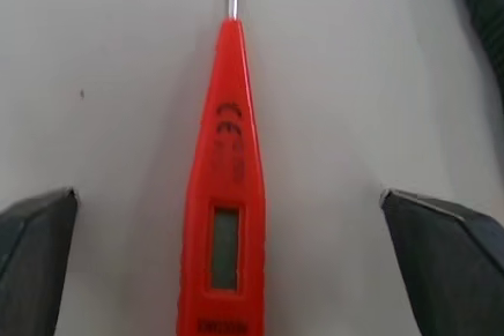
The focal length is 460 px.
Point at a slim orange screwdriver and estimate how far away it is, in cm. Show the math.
Pixel: (223, 251)
Endpoints: (186, 206), (263, 211)
Span in pixels = sqrt((263 - 186)^2 + (211 - 206)^2) = 77 px
Actual span ≈ 1.6 cm
Distance = focal length * actual span / span in pixels = 460 * 1.6 / 77 = 9.6 cm
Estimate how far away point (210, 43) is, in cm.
11.1
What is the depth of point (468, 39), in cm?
11.8
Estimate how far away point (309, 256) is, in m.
0.100
